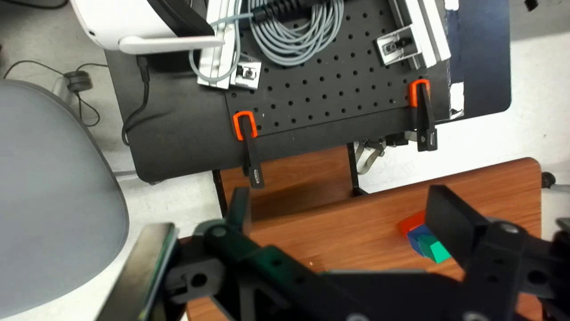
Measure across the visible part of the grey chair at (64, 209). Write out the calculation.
Physical size ≈ 41.9 cm
Edges: (64, 102), (64, 294)
Size in the image = 294 - 102 = 192 px
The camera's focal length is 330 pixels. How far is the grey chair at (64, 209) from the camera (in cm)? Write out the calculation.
Distance from the camera = focal length × physical size / size in the image = 330 × 41.9 / 192 = 72.0 cm
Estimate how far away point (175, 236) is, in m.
0.110
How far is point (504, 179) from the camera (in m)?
0.551
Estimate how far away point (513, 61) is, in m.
1.393
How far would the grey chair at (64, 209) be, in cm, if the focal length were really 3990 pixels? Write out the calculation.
Distance from the camera = focal length × physical size / size in the image = 3990 × 41.9 / 192 = 870.7 cm
